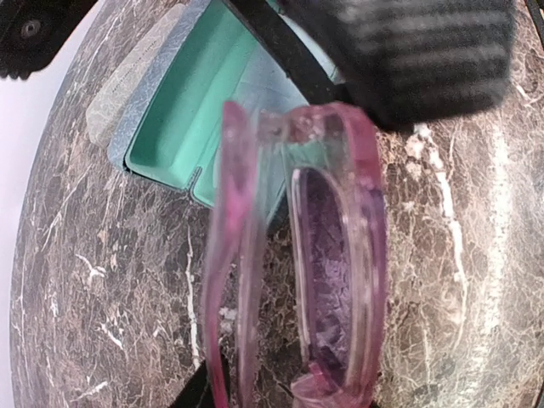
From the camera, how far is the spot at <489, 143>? From the lens, the spot at <489, 143> is about 4.9 inches away.
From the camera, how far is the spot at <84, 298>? From the lens, the spot at <84, 298> is about 10.1 inches away.
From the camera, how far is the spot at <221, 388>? From the lens, the spot at <221, 388> is about 3.1 inches away.
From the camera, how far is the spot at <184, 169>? From the lens, the spot at <184, 169> is about 6.9 inches away.
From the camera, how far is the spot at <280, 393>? From the lens, the spot at <280, 393> is about 5.9 inches away.
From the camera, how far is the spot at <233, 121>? From the lens, the spot at <233, 121> is about 7.4 inches away.
